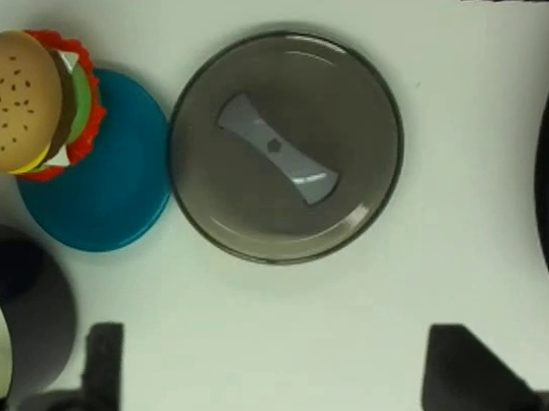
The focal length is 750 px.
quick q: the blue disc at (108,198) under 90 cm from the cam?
yes
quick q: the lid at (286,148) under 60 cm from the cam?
yes
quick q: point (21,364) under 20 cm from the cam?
no
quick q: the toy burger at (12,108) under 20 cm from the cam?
no
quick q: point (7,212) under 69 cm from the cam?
yes
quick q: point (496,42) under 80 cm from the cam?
yes
